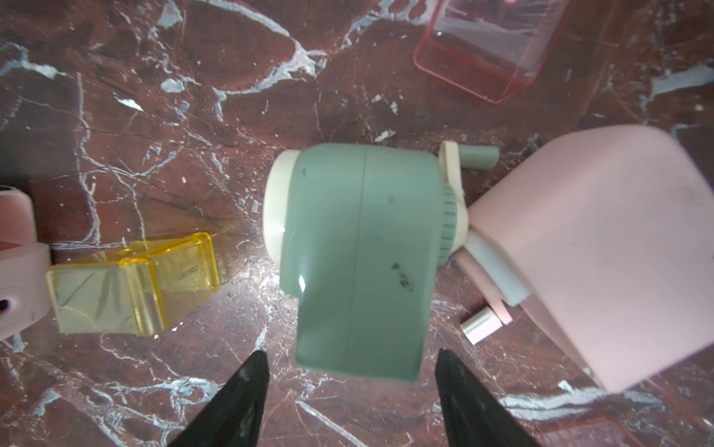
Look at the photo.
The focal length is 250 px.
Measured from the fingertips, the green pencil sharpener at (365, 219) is 5 cm away.
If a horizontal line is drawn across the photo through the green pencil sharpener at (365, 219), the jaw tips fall below it.
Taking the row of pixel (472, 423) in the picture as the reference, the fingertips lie above it.
